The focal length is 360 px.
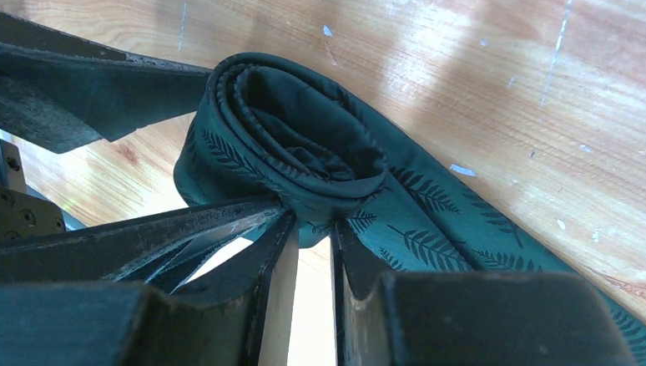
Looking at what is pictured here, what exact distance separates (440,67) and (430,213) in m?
0.056

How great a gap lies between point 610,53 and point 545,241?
0.219 ft

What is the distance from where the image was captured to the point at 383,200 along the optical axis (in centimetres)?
14.4

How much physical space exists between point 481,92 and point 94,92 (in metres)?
0.130

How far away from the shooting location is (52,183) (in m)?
0.299

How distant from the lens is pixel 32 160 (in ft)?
0.967

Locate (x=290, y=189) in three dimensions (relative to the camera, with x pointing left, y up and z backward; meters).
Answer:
(0.011, -0.002, -0.122)

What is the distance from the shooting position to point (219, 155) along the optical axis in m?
0.124

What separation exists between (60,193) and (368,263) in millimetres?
314

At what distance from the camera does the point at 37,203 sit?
131mm

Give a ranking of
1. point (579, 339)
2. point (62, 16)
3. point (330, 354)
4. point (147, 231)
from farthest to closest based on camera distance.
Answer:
point (330, 354)
point (62, 16)
point (147, 231)
point (579, 339)

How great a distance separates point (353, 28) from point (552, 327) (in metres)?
0.114

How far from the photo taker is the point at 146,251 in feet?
0.313

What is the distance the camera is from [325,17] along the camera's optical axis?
0.411 ft

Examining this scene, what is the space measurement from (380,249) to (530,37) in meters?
0.097

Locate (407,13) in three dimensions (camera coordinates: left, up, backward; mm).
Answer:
(-27, 54, -113)

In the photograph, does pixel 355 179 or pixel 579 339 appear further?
pixel 355 179

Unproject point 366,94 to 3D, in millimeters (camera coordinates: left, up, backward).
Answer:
(-16, 33, -133)

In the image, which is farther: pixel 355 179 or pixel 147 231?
pixel 355 179

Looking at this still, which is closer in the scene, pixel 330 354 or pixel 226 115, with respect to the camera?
pixel 226 115

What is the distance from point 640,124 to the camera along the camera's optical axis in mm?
99

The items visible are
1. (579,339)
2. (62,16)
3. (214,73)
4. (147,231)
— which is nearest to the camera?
(579,339)

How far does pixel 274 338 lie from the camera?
0.302 ft
